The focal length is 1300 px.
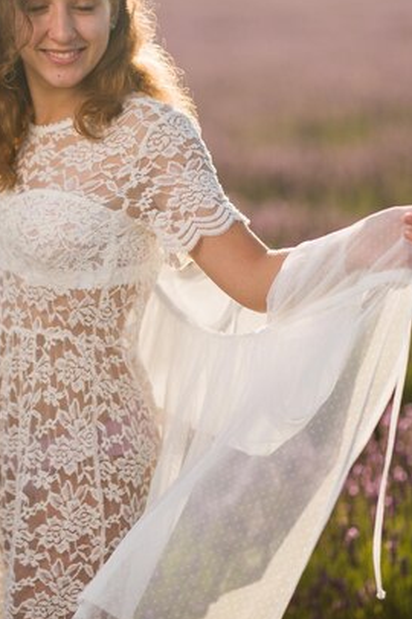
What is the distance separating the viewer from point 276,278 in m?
2.48

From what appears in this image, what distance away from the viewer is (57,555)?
2605 mm

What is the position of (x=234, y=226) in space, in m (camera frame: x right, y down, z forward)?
(0.05, -0.16, 2.53)

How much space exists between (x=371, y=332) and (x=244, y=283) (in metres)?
0.26

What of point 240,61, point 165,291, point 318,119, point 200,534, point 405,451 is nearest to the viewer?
point 200,534

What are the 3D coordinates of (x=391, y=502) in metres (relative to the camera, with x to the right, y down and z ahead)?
(0.52, 0.54, 3.63)

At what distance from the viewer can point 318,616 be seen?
128 inches

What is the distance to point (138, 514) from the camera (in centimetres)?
269

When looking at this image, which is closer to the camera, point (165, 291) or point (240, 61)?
point (165, 291)

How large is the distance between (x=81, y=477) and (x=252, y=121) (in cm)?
863

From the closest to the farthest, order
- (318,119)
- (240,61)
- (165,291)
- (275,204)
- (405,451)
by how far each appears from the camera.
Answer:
(165,291), (405,451), (275,204), (318,119), (240,61)

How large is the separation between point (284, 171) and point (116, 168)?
21.3ft

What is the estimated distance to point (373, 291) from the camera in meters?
2.47

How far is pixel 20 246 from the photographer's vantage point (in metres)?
2.64

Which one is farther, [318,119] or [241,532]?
[318,119]

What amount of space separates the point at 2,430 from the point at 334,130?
8.46 metres

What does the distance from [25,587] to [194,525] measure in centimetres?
45

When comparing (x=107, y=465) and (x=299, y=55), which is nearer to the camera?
(x=107, y=465)

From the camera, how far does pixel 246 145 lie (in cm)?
1005

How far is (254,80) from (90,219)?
10.7 meters

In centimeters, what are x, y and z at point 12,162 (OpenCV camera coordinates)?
(-41, -31, 276)

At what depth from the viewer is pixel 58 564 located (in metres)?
2.60

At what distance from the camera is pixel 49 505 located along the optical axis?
2607 millimetres
